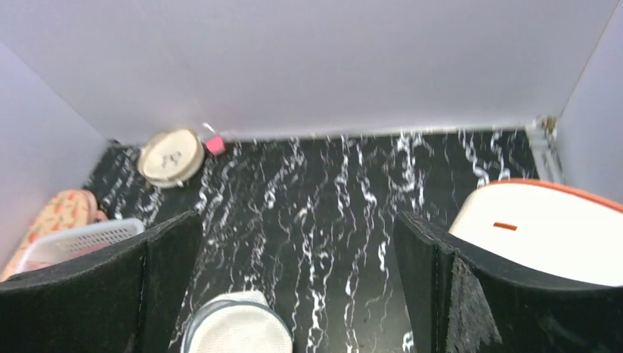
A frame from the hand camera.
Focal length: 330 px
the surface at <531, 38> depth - 55.7cm.
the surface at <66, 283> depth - 6.6cm.
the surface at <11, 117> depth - 76.5cm.
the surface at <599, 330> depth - 4.8cm.
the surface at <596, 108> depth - 54.0cm.
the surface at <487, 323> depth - 7.2cm.
